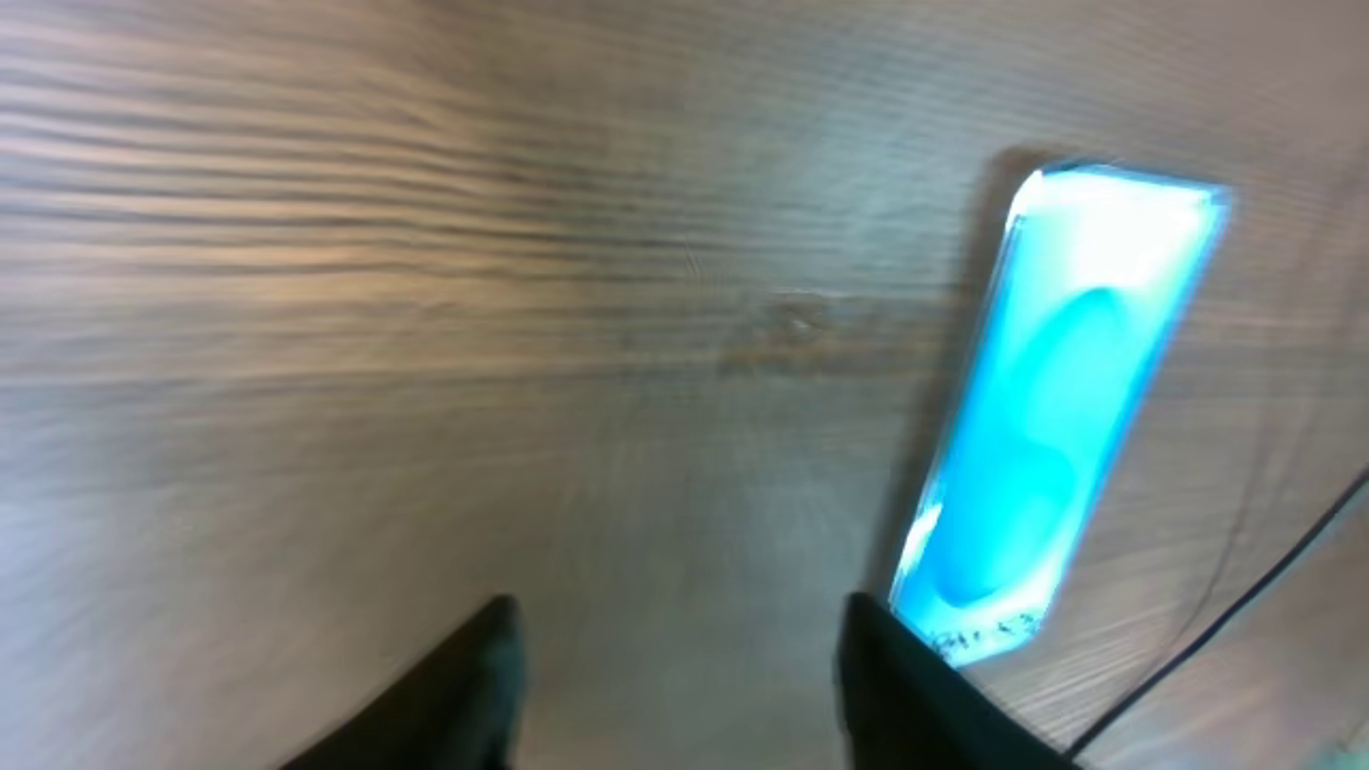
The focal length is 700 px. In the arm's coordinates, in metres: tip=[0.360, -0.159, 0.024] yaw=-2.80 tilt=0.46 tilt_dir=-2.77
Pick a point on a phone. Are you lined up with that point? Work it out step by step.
Phone: at (1115, 227)
Spot straight below the gripper: (587, 491)
Offset right in the image ≈ 0.120 m
Offset up in the image ≈ 0.039 m
Image right, in the arm's axes = (cos(yaw), sin(yaw)) = (cos(-2.80), sin(-2.80)) = (-0.942, -0.335)
Image up, in the arm's axes = (-sin(yaw), cos(yaw)) = (0.335, -0.942)
Move = offset right · image right + offset up · image up = 0.120 · (-0.942, -0.335) + 0.039 · (0.335, -0.942) = (-0.100, -0.077) m
Goal = tip + move = (0.360, -0.159) + (-0.100, -0.077) = (0.260, -0.236) m
Length of the move = √((-0.100)² + (-0.077)²) = 0.126 m
Lined up (within 0.02 m)? 0.126 ≥ 0.02, so no
